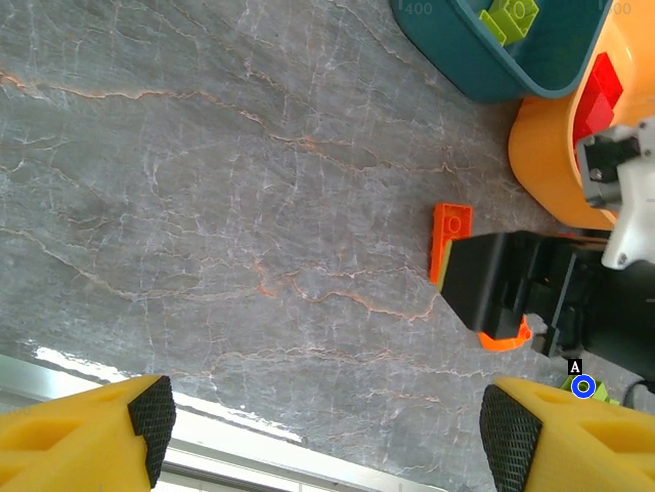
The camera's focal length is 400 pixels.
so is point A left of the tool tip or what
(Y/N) N.
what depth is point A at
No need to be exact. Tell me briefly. 16 inches, roughly.
